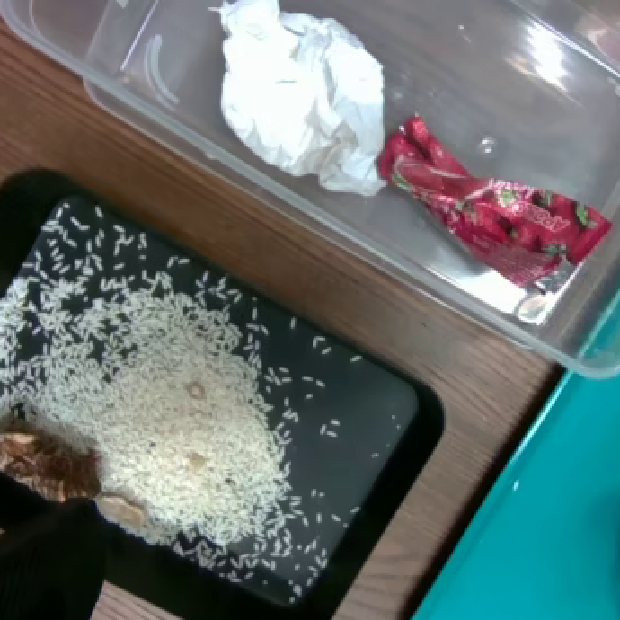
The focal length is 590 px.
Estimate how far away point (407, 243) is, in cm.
35.4
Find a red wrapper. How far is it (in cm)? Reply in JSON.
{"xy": [525, 227], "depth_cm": 30.8}
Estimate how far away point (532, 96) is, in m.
0.35
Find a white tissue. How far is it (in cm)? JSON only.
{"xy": [302, 90], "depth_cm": 30.4}
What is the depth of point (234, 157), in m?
0.33
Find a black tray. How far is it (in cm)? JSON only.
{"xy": [362, 466], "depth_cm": 36.5}
